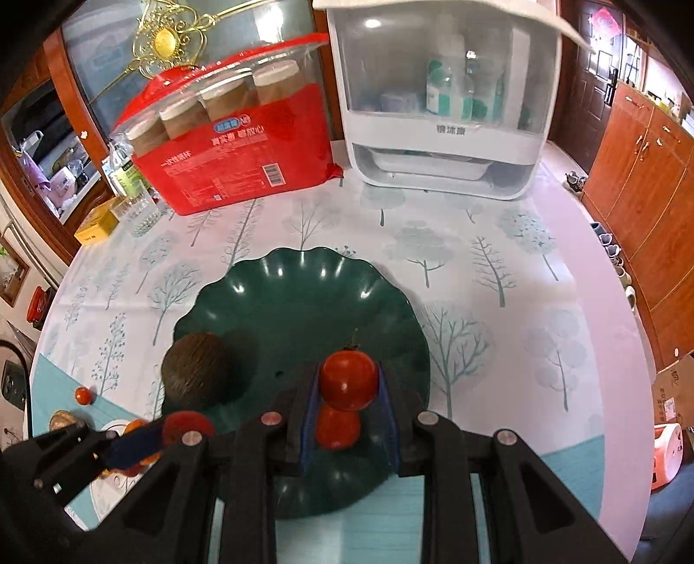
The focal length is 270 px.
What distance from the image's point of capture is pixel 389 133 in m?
0.250

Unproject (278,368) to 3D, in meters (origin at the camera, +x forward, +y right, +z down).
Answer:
(0.218, -0.060, 0.060)

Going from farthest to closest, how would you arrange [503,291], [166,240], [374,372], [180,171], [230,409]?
[166,240] > [180,171] > [503,291] > [230,409] > [374,372]

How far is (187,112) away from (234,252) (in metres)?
0.203

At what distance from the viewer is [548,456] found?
14.8 cm

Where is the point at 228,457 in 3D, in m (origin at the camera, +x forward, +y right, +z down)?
(0.063, -0.036, 0.047)

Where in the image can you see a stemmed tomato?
[349, 380]

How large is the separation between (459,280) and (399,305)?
8.1 cm

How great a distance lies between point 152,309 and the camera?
0.929 ft

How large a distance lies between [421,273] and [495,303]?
81 mm

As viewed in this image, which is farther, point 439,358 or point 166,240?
point 166,240

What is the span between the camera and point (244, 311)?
250 millimetres

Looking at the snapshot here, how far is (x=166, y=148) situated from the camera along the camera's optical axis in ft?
0.819

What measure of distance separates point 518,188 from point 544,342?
0.694 feet

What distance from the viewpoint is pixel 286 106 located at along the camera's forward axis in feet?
0.791

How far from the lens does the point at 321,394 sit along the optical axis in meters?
0.113

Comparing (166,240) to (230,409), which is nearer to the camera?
(230,409)

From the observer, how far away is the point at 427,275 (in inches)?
10.11
